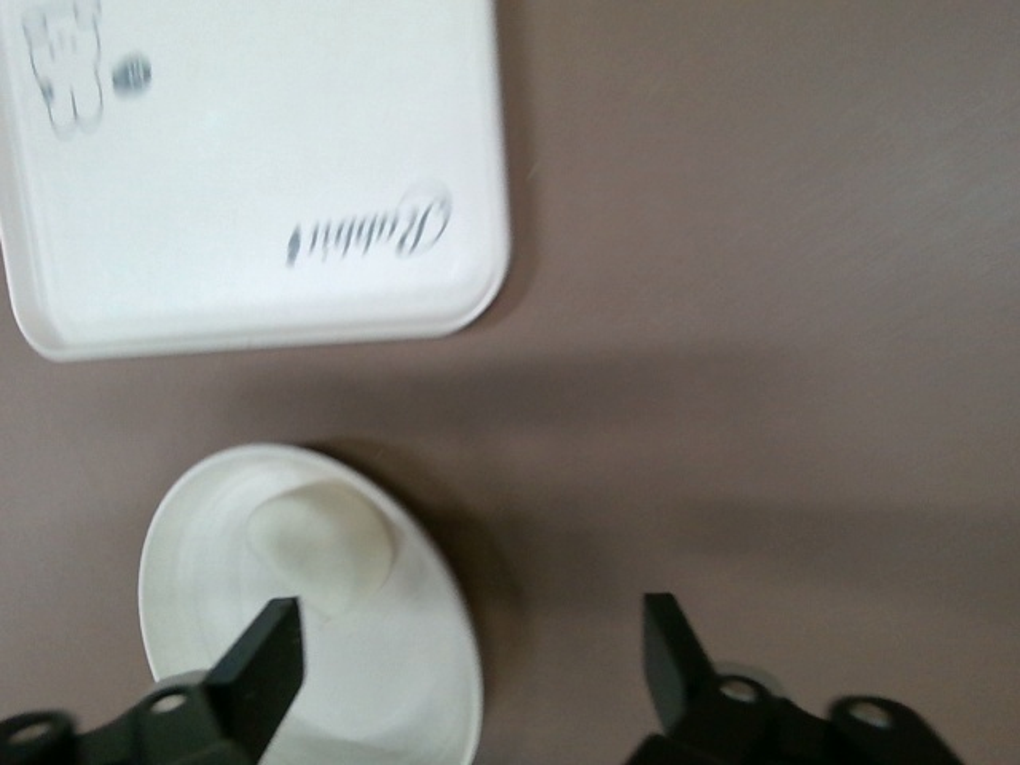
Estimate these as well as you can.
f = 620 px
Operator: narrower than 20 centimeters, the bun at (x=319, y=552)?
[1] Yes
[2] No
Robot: 1
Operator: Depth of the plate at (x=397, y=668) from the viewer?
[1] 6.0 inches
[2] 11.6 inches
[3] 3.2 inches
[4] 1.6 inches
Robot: 2
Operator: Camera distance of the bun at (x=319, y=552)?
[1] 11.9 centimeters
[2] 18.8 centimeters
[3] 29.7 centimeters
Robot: 3
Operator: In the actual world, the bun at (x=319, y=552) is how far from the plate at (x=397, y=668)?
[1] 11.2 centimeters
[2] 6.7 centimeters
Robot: 2
